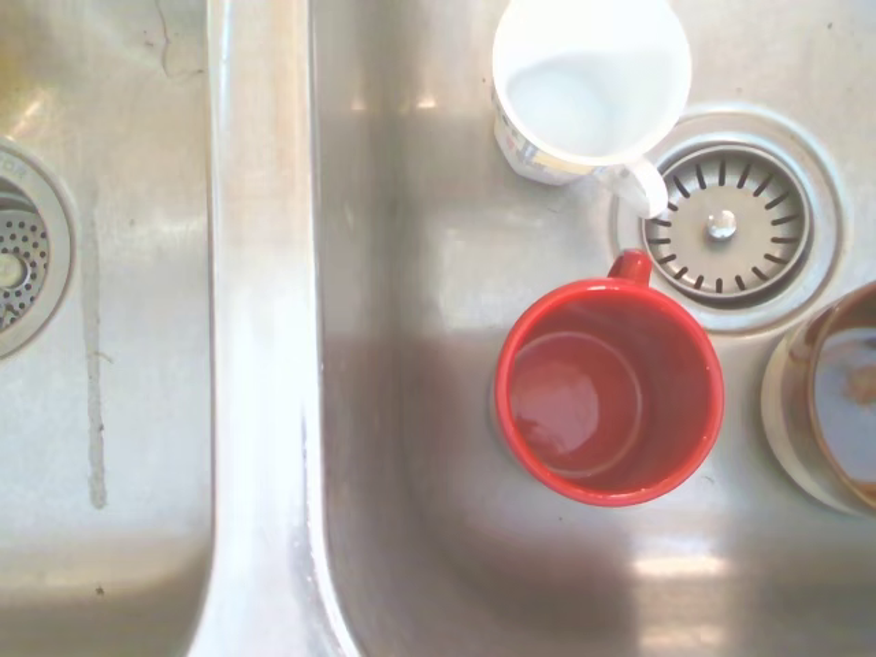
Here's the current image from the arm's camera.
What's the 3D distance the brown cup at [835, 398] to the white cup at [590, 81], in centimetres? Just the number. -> 20.3
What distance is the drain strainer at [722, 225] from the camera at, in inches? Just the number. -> 17.0
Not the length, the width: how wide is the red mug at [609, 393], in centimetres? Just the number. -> 9.3
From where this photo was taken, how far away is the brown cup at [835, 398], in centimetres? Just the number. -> 42.1
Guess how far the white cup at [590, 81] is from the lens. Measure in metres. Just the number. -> 0.413
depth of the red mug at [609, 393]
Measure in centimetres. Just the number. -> 42.2
